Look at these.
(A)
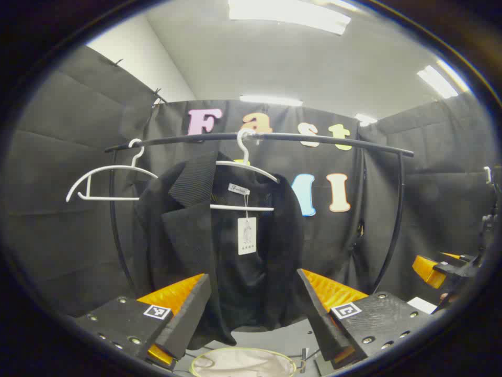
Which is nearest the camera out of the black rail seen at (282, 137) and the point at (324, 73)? The black rail seen at (282, 137)
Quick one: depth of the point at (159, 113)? 1.23 m
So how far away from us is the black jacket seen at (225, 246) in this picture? 0.32 m
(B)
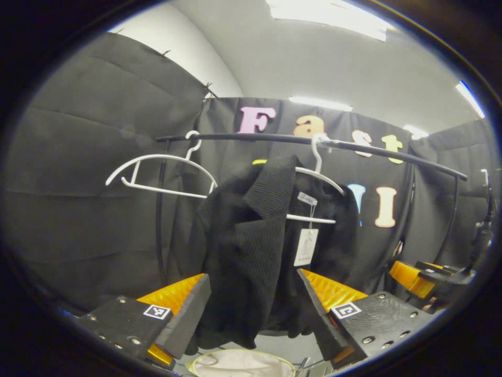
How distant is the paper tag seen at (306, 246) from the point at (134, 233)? 0.94 m
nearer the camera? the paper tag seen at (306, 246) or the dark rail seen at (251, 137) The paper tag
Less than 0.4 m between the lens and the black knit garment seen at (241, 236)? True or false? True
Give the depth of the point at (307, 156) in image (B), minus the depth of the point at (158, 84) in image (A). -0.56 m
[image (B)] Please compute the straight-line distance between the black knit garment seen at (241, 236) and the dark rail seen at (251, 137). 0.27 m
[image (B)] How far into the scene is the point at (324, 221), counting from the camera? 0.33 m
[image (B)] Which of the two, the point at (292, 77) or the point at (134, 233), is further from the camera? The point at (292, 77)
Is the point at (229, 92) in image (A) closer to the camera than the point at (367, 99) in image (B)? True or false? False
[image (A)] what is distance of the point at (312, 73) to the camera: 2.00 m
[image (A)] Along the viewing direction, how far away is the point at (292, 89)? 2.64 m
